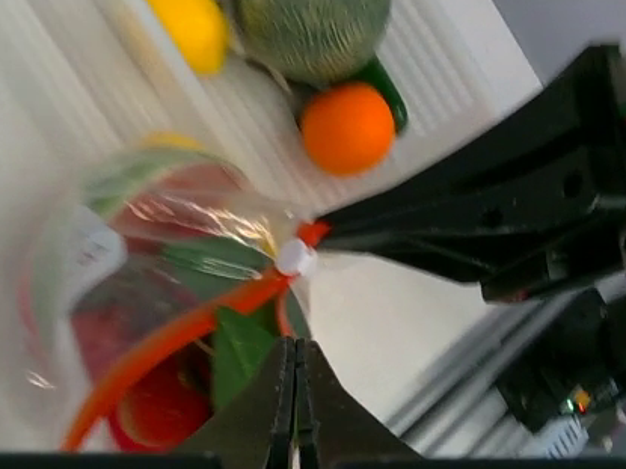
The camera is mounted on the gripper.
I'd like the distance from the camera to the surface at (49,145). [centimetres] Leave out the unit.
42.4
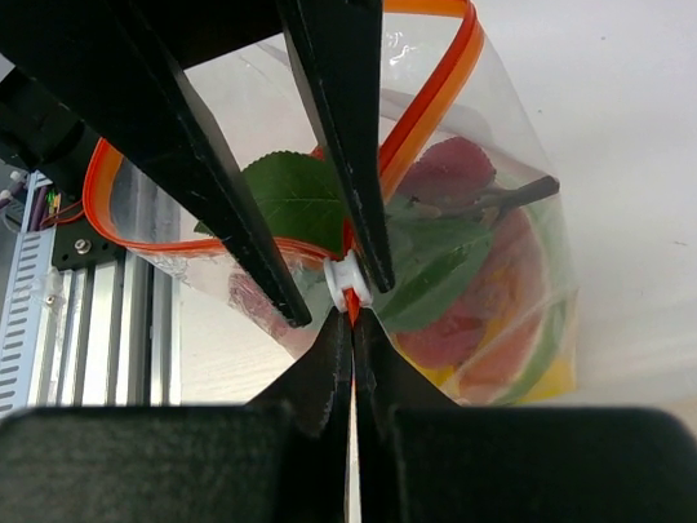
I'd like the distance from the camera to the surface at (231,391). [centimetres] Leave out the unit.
38.4
